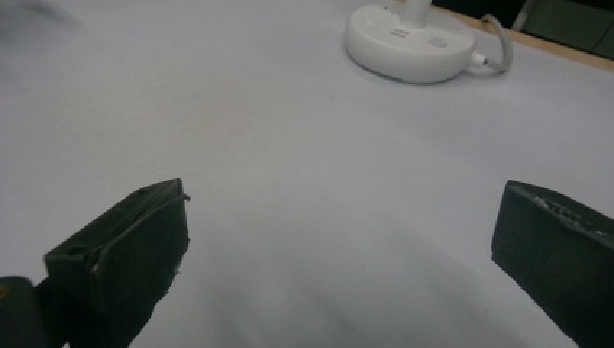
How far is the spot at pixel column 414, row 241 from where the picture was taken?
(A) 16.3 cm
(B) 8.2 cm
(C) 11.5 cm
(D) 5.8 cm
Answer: (A)
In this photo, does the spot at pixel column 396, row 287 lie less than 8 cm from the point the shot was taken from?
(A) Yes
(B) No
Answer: (B)
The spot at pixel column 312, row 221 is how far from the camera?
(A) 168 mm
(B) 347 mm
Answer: (A)
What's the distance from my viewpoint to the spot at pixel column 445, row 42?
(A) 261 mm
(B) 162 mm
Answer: (A)
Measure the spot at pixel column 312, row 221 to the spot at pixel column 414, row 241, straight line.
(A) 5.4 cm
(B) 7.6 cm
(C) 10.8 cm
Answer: (A)
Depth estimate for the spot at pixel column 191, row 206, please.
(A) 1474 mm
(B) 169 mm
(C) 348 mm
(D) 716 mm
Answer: (B)
